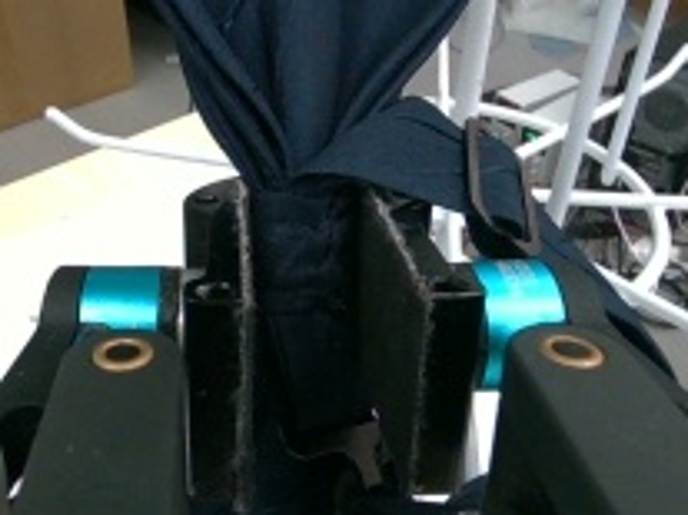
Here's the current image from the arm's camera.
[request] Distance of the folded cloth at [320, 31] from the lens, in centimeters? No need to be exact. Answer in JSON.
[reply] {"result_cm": 10}
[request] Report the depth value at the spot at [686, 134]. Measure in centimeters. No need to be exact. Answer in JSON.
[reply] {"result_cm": 142}
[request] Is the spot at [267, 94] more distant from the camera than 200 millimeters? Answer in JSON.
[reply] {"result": false}
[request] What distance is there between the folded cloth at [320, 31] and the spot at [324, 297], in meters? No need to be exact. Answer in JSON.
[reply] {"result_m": 0.04}
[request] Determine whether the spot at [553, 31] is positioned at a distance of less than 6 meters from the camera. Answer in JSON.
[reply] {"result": true}
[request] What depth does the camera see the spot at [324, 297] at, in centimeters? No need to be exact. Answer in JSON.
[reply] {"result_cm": 10}
